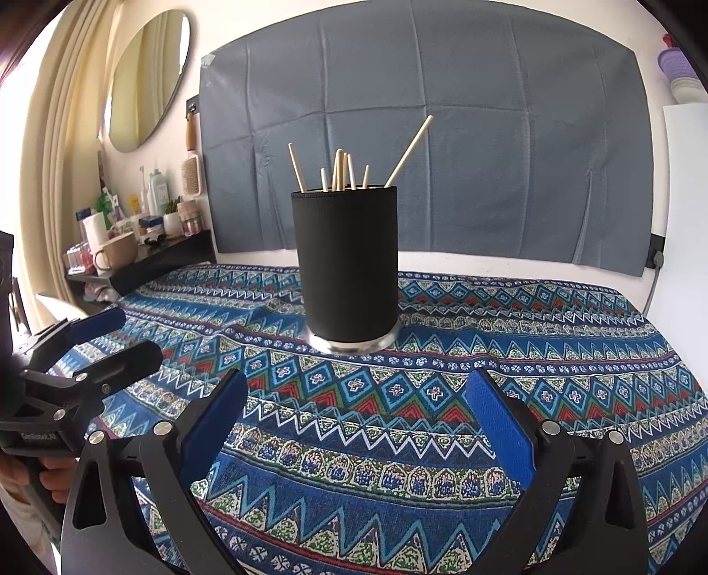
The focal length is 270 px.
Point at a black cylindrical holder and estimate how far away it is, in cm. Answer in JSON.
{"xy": [345, 232], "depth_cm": 23.5}
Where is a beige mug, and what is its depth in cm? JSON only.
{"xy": [124, 246], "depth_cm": 43.5}
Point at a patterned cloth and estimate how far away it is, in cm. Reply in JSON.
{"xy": [362, 464], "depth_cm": 16.4}
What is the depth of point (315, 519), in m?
0.124
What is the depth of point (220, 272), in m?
0.524
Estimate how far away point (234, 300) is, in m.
0.415
